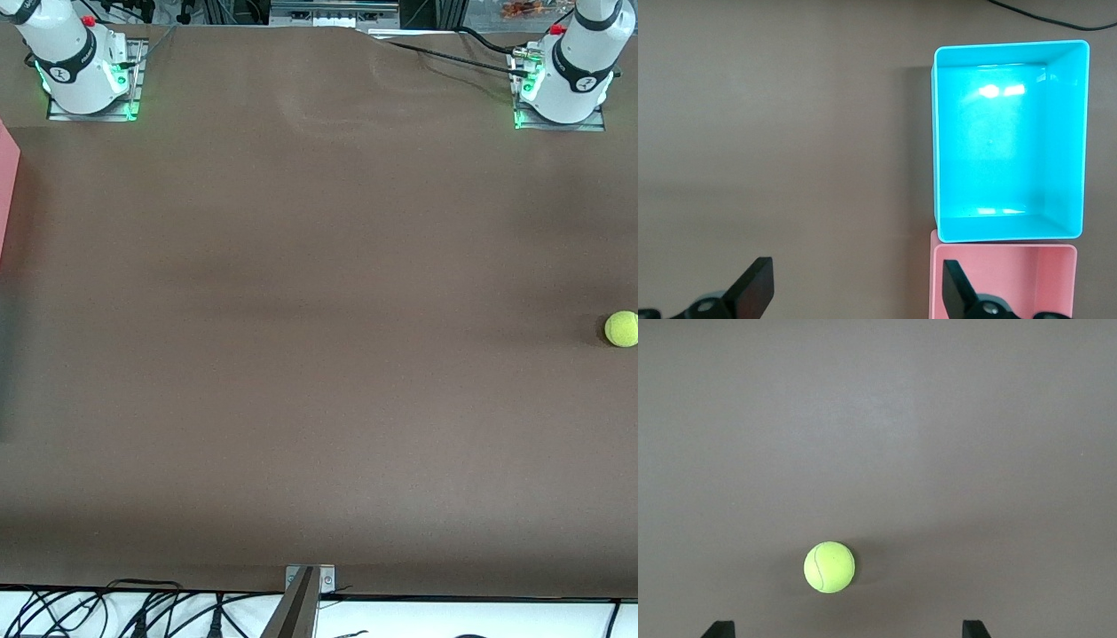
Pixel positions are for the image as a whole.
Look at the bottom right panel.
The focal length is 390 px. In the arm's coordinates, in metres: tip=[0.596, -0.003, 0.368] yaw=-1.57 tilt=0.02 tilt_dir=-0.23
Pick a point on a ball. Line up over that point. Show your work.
Ball: pixel (829, 565)
Where the gripper would land: (865, 508)
Gap right in the image ≈ -0.046 m
Gap up in the image ≈ -0.063 m
Image right, in the arm's axes = (cos(yaw), sin(yaw)) = (cos(-1.57), sin(-1.57)) = (0.001, -1.000)
Image up, in the arm's axes = (-sin(yaw), cos(yaw)) = (1.000, 0.001)
Move = gap right · image right + gap up · image up = -0.046 · (0.001, -1.000) + (-0.063) · (1.000, 0.001) = (-0.063, 0.046) m
Target = tip + move = (0.596, -0.003) + (-0.063, 0.046) = (0.533, 0.043) m
Length of the move = √((-0.063)² + 0.046²) = 0.078 m
Already lined up (within 0.02 m)? 0.078 ≥ 0.02, so no
